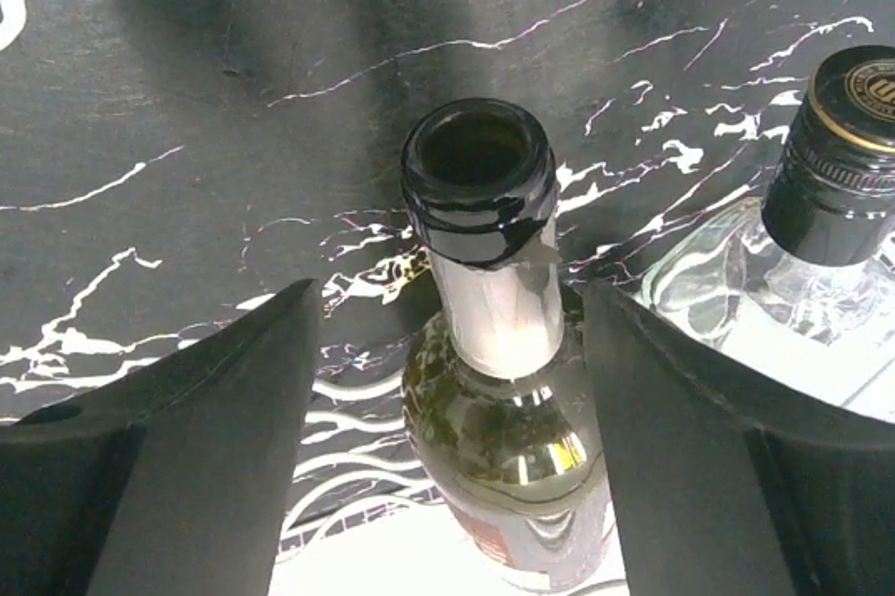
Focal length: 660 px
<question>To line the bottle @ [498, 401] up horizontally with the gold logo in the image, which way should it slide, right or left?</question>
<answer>right</answer>
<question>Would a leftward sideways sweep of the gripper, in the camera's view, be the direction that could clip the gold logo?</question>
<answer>no</answer>
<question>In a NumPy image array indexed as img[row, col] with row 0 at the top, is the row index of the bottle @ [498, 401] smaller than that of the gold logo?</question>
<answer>no</answer>
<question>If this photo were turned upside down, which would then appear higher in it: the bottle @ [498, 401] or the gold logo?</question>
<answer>the bottle</answer>
